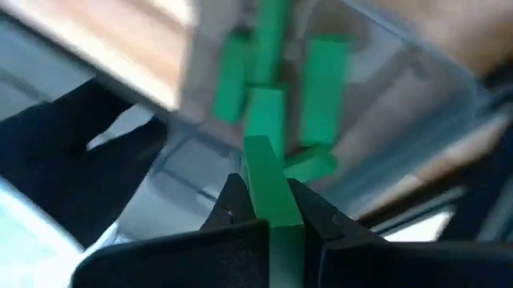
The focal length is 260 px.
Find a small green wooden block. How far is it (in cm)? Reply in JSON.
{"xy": [228, 102], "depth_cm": 22.1}
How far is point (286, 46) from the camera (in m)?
0.192
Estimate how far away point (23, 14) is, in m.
0.250
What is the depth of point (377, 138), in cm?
22.1
